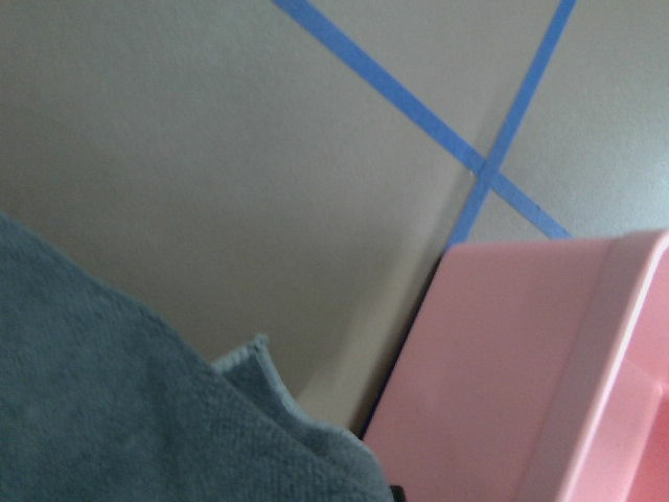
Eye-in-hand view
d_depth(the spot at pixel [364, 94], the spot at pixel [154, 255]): 4 centimetres
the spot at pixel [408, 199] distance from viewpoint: 23 centimetres
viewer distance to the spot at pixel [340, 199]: 21 centimetres
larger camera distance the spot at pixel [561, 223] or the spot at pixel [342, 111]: the spot at pixel [561, 223]
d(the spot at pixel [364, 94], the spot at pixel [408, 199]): 5 centimetres
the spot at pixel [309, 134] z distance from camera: 20 centimetres
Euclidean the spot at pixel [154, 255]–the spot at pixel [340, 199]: 8 centimetres
